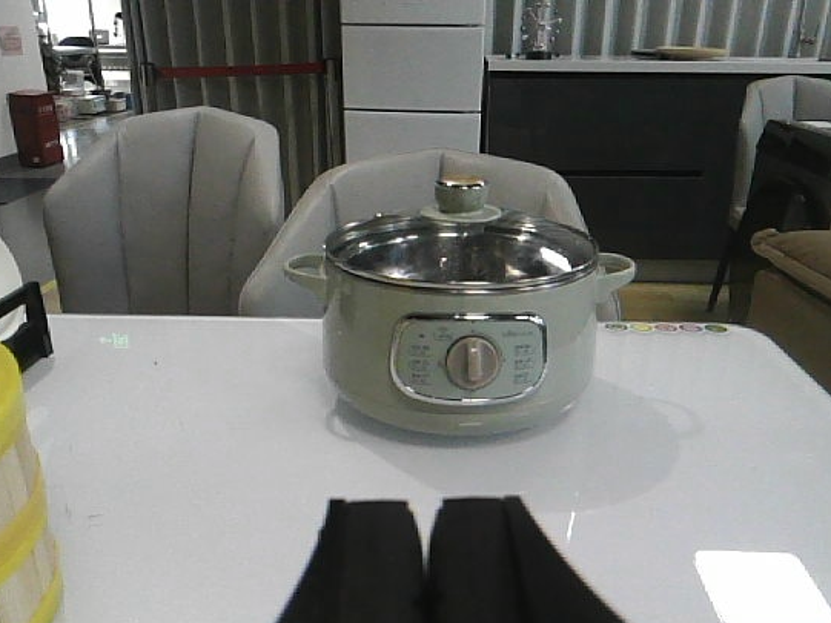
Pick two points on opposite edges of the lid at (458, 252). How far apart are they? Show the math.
Physical span ~ 22.6 cm
Endpoints: (328, 257), (595, 247)
Span in the image = sqrt((595 - 328)**2 + (257 - 247)**2) = 267 px
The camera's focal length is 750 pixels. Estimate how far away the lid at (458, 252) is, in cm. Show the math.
Distance from the camera = focal length * physical span / span in the image = 750 * 22.6 / 267 = 63.5 cm
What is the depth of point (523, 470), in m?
0.586
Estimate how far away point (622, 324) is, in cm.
87.8
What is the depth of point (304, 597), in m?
0.091
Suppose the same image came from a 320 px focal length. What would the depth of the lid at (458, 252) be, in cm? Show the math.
Distance from the camera = focal length * physical span / span in the image = 320 * 22.6 / 267 = 27.1 cm
